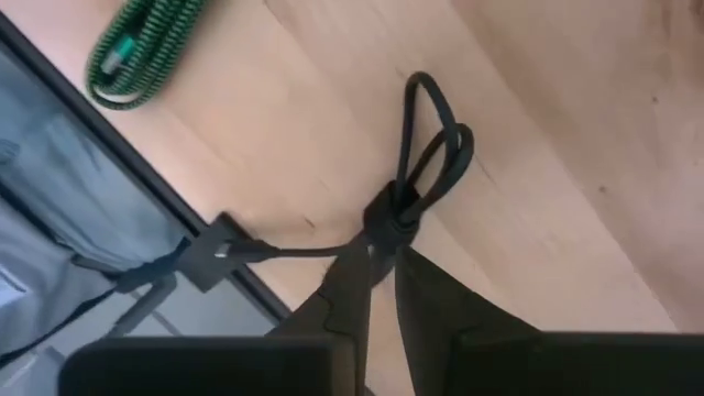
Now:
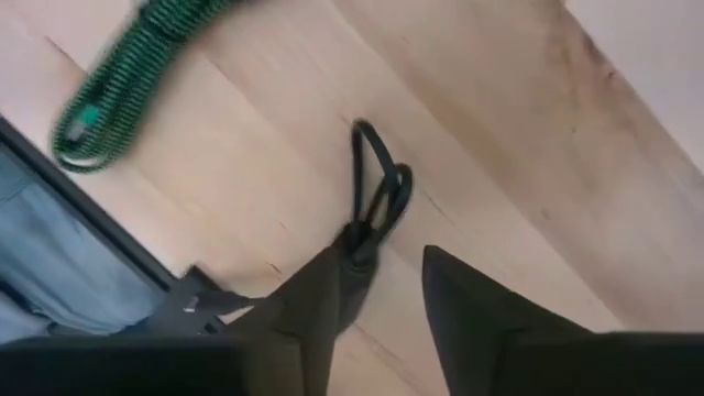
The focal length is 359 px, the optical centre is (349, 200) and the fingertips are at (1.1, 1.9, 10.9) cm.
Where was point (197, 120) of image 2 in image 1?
[239, 61]
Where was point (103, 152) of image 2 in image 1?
[139, 89]
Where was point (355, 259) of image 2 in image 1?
[401, 221]
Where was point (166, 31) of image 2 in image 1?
out of view
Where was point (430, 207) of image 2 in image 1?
[479, 172]
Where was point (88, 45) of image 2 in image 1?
out of view
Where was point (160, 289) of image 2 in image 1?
[189, 233]
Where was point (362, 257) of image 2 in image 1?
[403, 219]
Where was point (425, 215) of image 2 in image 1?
[472, 179]
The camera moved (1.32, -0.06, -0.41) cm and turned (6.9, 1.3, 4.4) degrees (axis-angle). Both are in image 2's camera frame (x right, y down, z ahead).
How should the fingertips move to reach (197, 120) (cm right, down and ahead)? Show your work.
In image 1: (239, 61)
Lens distortion: small
Without the rotation = (239, 61) rotated by (-6.9, -1.3, -4.4) degrees = (226, 117)
Parallax in x = 226 − 197 = 29 px
Pixels from centre = 226 − 349 = -123 px
Depth = (focal length × move right − pixels from centre × move ahead) / parallax = (359 × 1.32 − (-123) × (-0.41)) / 29 = (473.88 − 50.43) / 29 = 423.45 / 29 = 14.6 cm
Right of the camera = (x − centre x) × depth / focal length = (197 − 349) × 14.6 / 359 = -6.2 cm
Down from the camera = (y − centre y) × depth / focal length = (120 − 200) × 14.6 / 359 = -3.3 cm
Offset = (right, down, depth) − fingertips = (-6.2, -3.3, 14.6) − (1.1, 1.9, 10.9) = (-7.3, -5.2, 3.7) cm
Would closing now pinch that exact spot? no
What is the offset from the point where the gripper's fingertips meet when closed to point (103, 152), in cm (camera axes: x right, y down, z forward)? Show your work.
In image 1: (139, 89)
Lens distortion: small
Without the rotation = (139, 89) rotated by (-6.9, -1.3, -4.4) degrees = (128, 150)
Parallax in x = 128 − 103 = 25 px
Pixels from centre = 128 − 349 = -221 px
Depth = (focal length × move right − pixels from centre × move ahead) / parallax = (359 × 1.32 − (-221) × (-0.41)) / 25 = (473.88 − 90.61) / 25 = 383.27 / 25 = 15.3 cm
Right of the camera = (x − centre x) × depth / focal length = (103 − 349) × 15.3 / 359 = -10.5 cm
Down from the camera = (y − centre y) × depth / focal length = (152 − 200) × 15.3 / 359 = -2.0 cm
Offset = (right, down, depth) − fingertips = (-10.5, -2.0, 15.3) − (1.1, 1.9, 10.9) = (-11.6, -3.9, 4.4) cm
Would closing now pinch that exact spot? no
